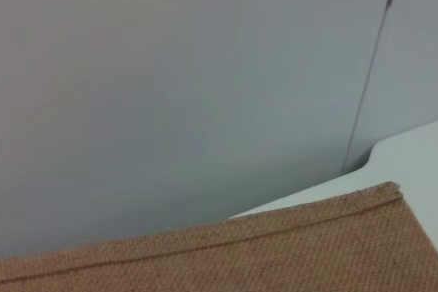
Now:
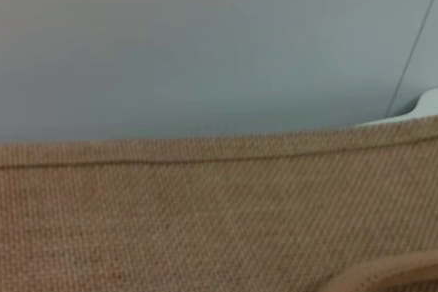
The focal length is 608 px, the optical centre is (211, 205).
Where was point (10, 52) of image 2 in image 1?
out of view
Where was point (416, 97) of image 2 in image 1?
[368, 150]
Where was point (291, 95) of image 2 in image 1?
[248, 170]
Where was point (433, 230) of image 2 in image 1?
out of view
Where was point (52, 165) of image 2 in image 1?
[30, 276]
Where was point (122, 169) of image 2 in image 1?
[95, 271]
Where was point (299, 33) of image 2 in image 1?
[248, 117]
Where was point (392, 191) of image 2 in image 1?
[345, 262]
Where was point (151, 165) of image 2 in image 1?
[122, 263]
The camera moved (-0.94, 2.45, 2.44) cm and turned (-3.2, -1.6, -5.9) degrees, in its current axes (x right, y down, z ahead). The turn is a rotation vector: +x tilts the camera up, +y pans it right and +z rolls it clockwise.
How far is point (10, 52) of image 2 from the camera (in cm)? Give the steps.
Same point in image 1: out of view, so can't triangulate
Estimated depth ≈ 26.8 cm
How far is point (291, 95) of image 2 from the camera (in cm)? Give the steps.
Same point in image 1: (248, 170)
Lens distortion: small
Without the rotation = (248, 170) rotated by (3.2, 1.6, 5.9) degrees = (270, 141)
Parallax in y = 141 - 95 = 46 px
Pixels from centre = 141 - 205 = -64 px
Depth = (focal length × move down - pixels from centre × move ahead) / parallax = (608 × 2.45 - (-64) × 2.44) / 46 = (1489.6 - (-156.16)) / 46 = 1645.76 / 46 = 35.8 cm
